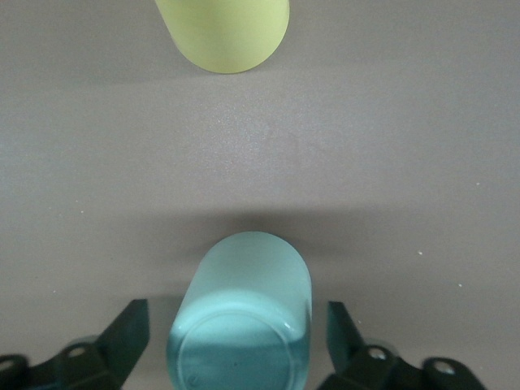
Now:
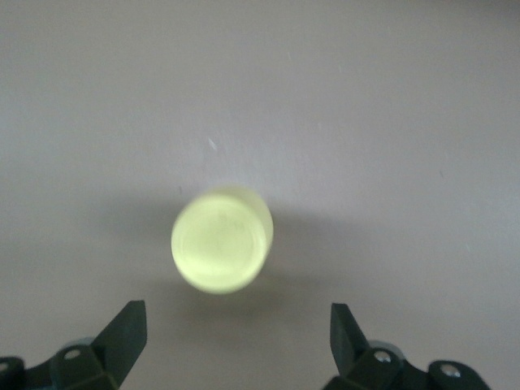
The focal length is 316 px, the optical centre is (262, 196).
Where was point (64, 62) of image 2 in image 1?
out of view
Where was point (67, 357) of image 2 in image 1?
on the gripper
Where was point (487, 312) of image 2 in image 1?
out of view
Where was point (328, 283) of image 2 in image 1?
[375, 48]
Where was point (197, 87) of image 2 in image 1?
out of view
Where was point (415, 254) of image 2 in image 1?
out of view
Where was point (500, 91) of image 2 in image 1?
out of view
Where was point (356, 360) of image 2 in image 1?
on the gripper
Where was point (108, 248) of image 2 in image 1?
[76, 71]
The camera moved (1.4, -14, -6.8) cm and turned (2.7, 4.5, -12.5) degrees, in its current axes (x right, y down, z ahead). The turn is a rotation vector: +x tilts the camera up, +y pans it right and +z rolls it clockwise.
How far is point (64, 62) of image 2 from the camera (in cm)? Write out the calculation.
Same point in image 1: out of view, so can't triangulate
Estimated depth ≈ 26.1 cm
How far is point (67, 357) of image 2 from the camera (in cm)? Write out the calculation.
Same point in image 1: it moves with the camera, so can't triangulate
Estimated depth ≈ 10.3 cm
